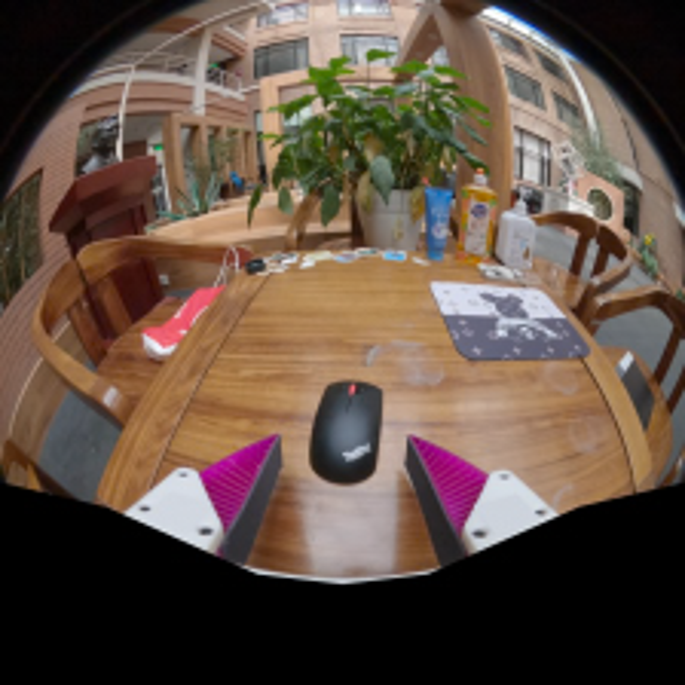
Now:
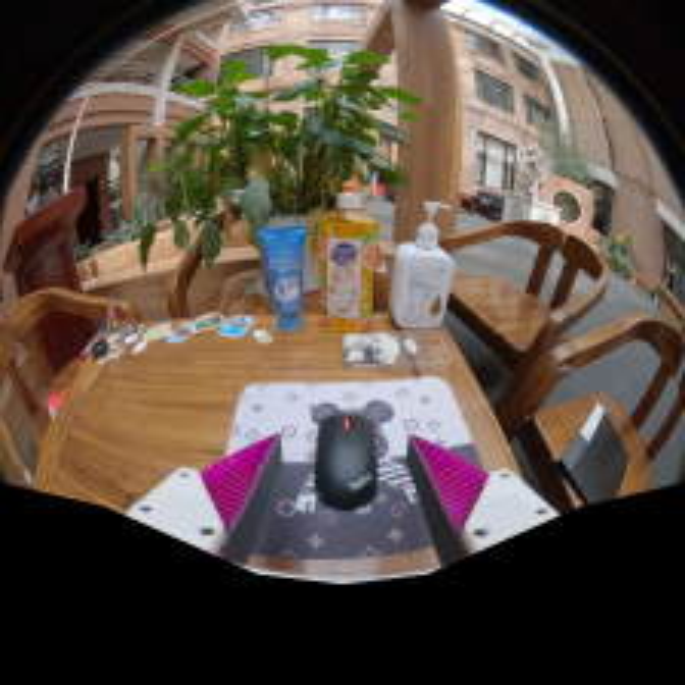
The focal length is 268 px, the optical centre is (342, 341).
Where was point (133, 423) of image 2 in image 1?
[342, 303]
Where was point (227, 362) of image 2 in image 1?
[405, 272]
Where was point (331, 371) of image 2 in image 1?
[479, 280]
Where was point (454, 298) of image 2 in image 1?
hidden
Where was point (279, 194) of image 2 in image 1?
hidden
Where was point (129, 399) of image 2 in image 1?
[325, 291]
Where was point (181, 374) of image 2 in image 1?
[370, 277]
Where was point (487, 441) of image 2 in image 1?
[572, 320]
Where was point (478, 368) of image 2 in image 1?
hidden
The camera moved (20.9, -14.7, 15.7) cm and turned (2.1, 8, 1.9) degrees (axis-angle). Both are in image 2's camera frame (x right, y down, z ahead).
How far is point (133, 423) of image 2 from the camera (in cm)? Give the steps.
In image 1: (342, 303)
Lens distortion: too large to triangulate
Depth ≈ 24.7 cm
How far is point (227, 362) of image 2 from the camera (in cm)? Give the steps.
In image 1: (405, 272)
Lens distortion: too large to triangulate
Depth ≈ 35.4 cm
